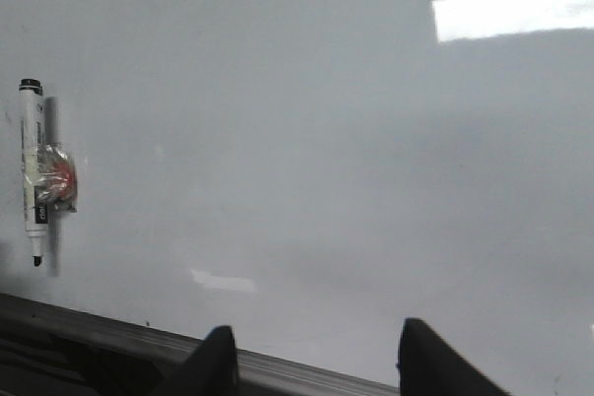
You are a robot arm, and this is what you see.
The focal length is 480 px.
[request] Seen from the wrist camera, is moving the whiteboard at x=309, y=174 toward the white marker at x=32, y=94 a move to the right or to the left?
[reply] left
[request] Picture-wise, does getting the white marker at x=32, y=94 to the whiteboard at x=309, y=174 require moving it down or up?
[reply] down
